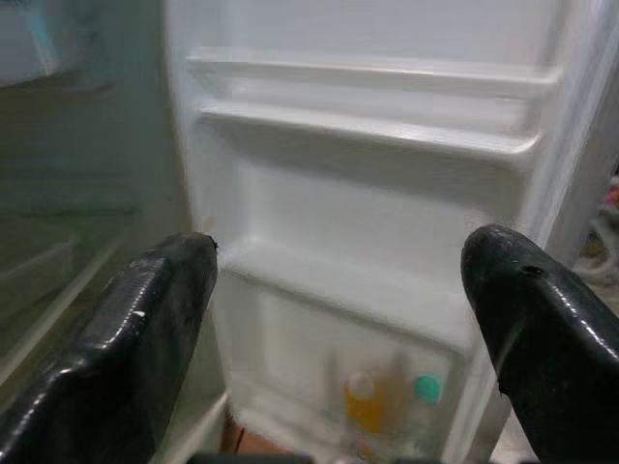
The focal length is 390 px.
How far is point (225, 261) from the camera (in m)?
0.499
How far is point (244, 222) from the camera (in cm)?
51.4
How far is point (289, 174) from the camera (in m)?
0.453
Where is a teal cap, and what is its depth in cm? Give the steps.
Position in the image: (426, 390)
Endpoints: (414, 390), (439, 390)
Size in pixels = 439 - 414 = 25 px
Actual size: about 3.0 cm
Distance = focal length * actual size / size in pixels = 390 * 3.0 / 25 = 46.8 cm
